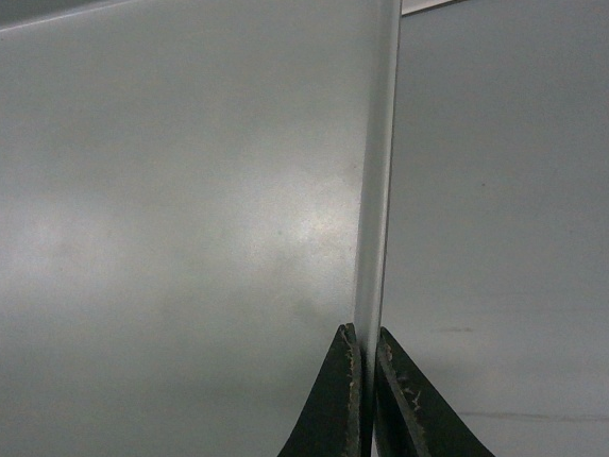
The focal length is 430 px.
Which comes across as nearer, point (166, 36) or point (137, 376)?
point (137, 376)

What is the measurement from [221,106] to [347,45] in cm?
4.3

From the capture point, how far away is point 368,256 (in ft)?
0.358

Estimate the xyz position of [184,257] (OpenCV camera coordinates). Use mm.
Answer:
(-34, 8, 124)

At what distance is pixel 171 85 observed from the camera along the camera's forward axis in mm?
147

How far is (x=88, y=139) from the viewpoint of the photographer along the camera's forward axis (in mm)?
151

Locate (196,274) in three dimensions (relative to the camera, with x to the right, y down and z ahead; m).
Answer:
(-0.030, 0.013, 0.121)

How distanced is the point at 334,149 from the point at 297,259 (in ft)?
0.108

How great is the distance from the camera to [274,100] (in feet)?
0.429

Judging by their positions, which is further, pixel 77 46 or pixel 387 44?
pixel 77 46

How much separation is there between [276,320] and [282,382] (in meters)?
0.016

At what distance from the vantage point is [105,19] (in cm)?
16.8

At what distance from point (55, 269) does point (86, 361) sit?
0.033m

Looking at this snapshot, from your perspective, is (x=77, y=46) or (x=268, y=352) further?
(x=77, y=46)

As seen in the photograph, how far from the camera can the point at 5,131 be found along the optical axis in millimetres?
168

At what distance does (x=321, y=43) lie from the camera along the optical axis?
0.440 ft

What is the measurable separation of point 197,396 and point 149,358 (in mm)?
18

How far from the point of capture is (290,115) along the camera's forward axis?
0.418ft

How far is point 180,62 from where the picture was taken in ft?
0.488

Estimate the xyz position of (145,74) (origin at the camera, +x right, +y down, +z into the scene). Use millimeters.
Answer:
(-55, -53, 152)

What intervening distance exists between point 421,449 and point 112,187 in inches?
4.75
